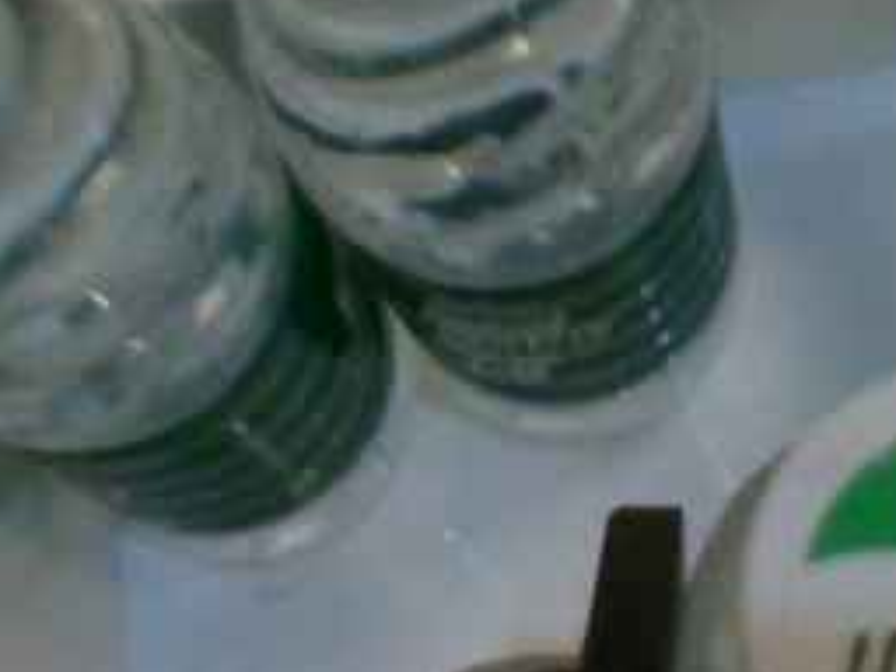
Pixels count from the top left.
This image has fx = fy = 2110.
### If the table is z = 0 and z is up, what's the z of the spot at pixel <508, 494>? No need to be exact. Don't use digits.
Zero centimetres.

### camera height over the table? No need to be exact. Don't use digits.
Thirty-eight centimetres.

